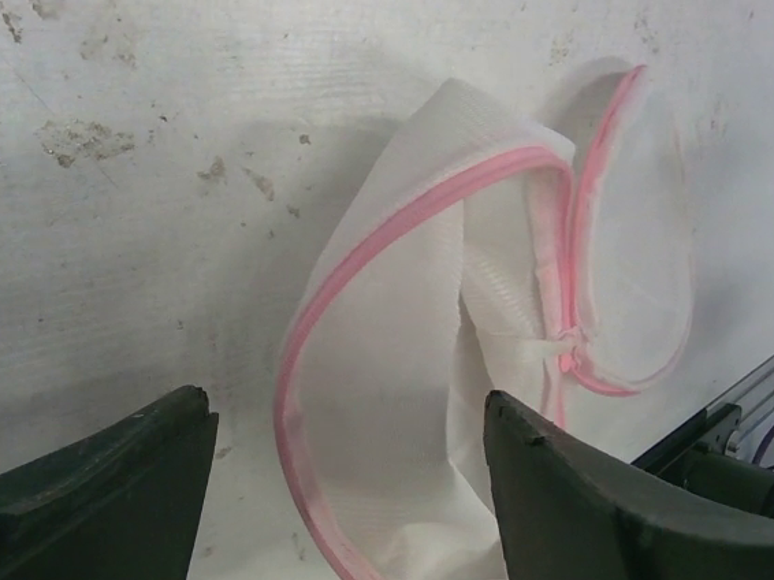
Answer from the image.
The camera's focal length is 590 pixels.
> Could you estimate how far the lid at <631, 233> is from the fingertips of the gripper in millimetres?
about 236 mm
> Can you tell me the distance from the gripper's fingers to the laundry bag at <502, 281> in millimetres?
about 98 mm
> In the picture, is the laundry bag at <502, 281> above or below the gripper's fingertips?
above
